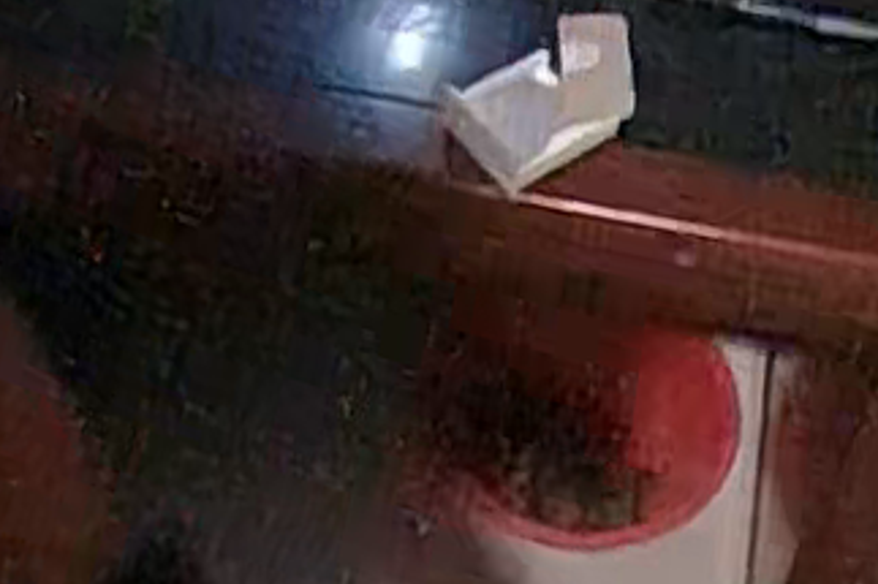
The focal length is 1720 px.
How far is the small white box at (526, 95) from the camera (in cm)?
79.9
